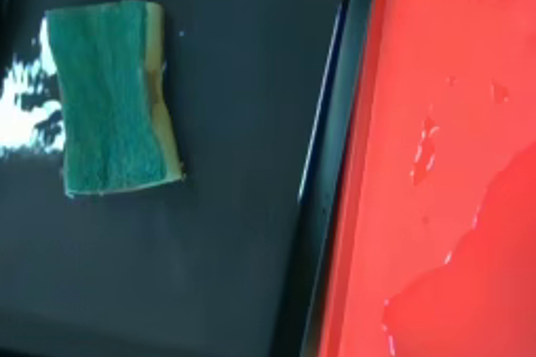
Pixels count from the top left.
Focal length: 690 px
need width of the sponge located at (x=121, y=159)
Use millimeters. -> 48 millimeters
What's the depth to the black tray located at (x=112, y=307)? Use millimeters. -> 343 millimeters
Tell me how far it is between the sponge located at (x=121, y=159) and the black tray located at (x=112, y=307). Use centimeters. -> 8.0 centimeters
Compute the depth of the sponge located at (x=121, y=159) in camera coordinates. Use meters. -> 0.323 meters
